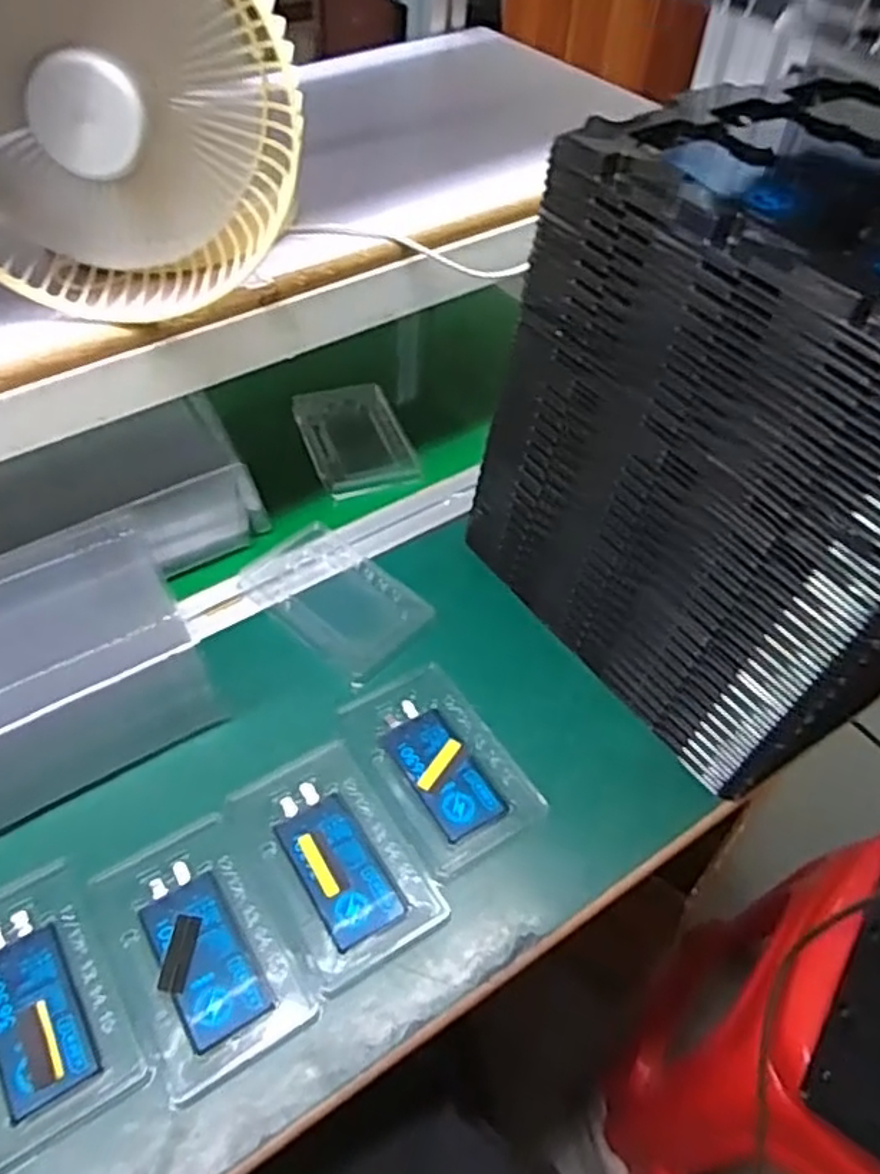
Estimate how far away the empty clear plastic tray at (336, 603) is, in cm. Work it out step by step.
Opposite edges: (275, 547), (396, 651)
Physical size ≈ 12.1 cm
Size in the image = √((396 − 275)² + (651 − 547)²) = 160 px
Focal length ≈ 810 px
Distance from the camera = focal length × physical size ÷ size in the image = 810 × 12.1 ÷ 160 = 61.3 cm
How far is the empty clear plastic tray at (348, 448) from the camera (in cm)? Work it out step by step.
Opposite edges: (335, 388), (375, 490)
Physical size ≈ 9.9 cm
Size in the image = √((375 − 335)² + (490 − 388)²) = 110 px
Distance from the camera = focal length × physical size ÷ size in the image = 810 × 9.9 ÷ 110 = 72.9 cm
